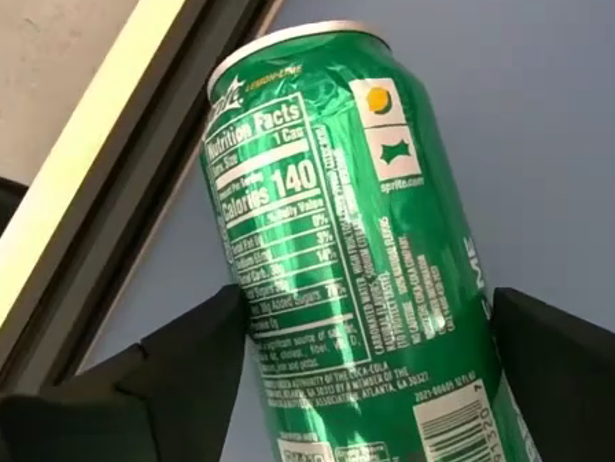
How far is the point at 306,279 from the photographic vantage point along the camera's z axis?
0.094 m

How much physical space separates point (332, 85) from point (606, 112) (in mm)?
90

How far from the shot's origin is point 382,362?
0.090 metres

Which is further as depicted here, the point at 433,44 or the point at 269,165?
the point at 433,44

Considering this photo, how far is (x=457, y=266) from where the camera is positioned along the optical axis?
96 millimetres

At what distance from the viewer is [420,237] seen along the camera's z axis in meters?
0.094

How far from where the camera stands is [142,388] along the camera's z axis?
6.2 cm

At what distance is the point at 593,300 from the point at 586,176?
0.038 meters

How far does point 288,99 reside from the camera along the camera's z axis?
0.097 m

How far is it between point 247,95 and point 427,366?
2.76 inches

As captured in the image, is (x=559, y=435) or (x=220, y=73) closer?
(x=559, y=435)

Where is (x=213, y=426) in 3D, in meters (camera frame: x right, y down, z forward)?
(-0.018, 0.037, 0.085)

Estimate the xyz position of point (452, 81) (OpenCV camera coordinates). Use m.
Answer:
(0.044, -0.045, 0.131)

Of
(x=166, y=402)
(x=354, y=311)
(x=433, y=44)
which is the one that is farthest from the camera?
(x=433, y=44)

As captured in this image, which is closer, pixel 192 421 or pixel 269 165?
pixel 192 421

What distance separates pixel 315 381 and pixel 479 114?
92 mm

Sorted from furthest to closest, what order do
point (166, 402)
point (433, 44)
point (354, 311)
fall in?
point (433, 44) → point (354, 311) → point (166, 402)

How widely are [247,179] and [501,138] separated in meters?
0.080

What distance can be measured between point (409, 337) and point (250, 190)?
0.153 ft

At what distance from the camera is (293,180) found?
9.6 cm

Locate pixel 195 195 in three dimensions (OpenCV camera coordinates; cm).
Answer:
(-3.4, -1.1, 13.9)

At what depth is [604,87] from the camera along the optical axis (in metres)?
0.127

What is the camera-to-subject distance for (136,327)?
0.469 ft
